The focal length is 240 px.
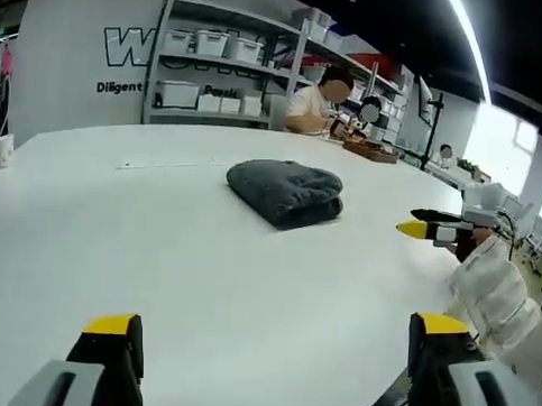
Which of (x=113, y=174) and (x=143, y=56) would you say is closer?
(x=113, y=174)

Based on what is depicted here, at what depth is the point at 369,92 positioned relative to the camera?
11.672 feet

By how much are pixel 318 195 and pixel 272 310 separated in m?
0.229

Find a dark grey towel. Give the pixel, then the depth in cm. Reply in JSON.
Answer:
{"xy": [285, 191], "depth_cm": 38.9}

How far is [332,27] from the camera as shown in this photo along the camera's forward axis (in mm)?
3282

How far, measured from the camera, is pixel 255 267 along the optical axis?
0.930ft

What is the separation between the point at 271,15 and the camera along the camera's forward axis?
251.7cm

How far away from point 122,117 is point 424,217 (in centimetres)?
284.8

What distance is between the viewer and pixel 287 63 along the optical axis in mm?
2851

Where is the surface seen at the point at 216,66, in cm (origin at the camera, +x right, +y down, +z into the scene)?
(-68.5, -170.2, 256.0)

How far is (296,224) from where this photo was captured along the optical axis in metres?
0.401

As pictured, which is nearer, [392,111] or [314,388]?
[314,388]

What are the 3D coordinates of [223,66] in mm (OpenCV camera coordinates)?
(-593, -1714, 2596)

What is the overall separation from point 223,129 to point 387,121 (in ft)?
16.183

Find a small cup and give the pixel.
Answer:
(3, 149)

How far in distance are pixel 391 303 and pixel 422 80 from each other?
81.51 inches

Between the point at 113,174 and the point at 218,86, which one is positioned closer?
the point at 113,174

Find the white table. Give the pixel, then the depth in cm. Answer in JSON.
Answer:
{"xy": [157, 247], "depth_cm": 27.4}

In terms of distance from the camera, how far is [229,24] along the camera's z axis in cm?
226.5

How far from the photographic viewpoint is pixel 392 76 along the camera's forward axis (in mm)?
4366
